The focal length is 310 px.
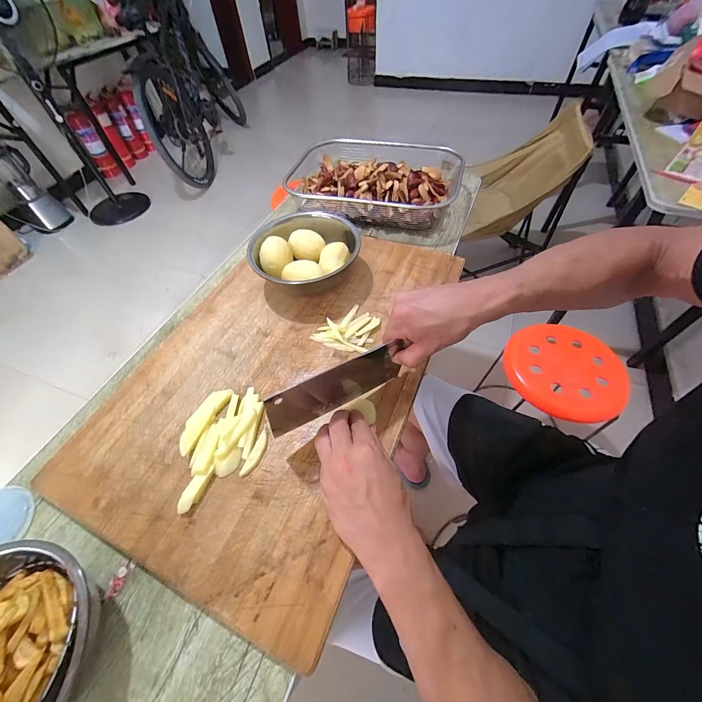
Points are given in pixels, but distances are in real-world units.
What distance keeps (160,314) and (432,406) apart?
147.6cm

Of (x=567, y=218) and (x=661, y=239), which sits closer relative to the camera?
(x=661, y=239)

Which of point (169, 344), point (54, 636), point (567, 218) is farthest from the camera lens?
point (567, 218)

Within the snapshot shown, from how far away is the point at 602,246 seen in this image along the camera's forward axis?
34.5cm

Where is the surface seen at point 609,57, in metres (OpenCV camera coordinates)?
(1.087, -1.235, 1.306)

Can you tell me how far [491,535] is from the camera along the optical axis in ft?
1.512

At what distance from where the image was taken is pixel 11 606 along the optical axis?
27.2 cm

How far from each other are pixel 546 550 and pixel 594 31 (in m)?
2.785

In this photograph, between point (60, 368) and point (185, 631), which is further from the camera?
point (60, 368)

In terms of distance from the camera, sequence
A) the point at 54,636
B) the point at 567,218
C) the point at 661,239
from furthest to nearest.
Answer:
the point at 567,218
the point at 661,239
the point at 54,636

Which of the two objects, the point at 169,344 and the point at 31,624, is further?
the point at 169,344

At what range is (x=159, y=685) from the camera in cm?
28.8

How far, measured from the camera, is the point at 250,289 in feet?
1.810

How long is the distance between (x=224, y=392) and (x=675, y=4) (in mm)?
2627

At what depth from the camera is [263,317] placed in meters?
0.511

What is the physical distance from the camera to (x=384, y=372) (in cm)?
43.1

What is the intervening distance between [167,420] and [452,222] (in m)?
0.644

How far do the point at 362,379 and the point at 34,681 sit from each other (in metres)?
0.395

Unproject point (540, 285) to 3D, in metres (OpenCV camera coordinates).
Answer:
(0.204, -0.070, 0.335)

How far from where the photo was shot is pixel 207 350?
48.0 cm

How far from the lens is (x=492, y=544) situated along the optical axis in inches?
17.85

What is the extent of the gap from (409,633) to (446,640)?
0.097 feet

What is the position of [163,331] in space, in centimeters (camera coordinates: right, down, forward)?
(-32.3, -3.4, 53.6)
